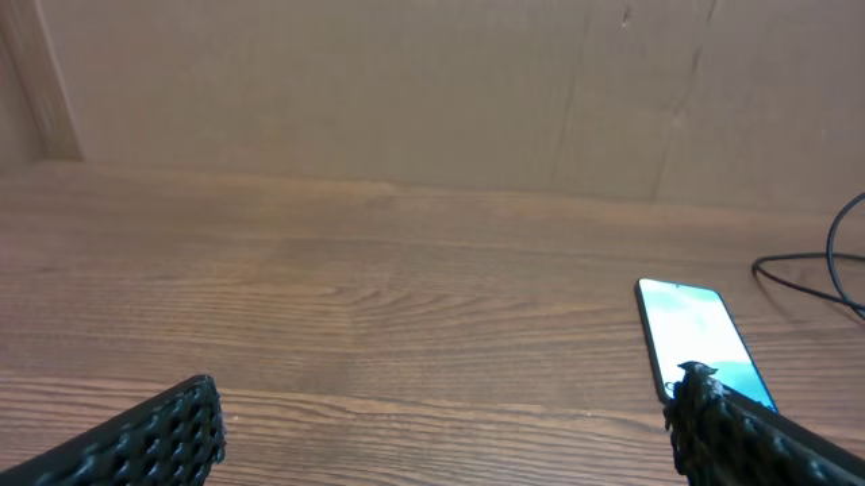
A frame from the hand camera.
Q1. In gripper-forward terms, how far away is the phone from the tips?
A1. Around 220 mm to go.

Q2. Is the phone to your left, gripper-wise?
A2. nope

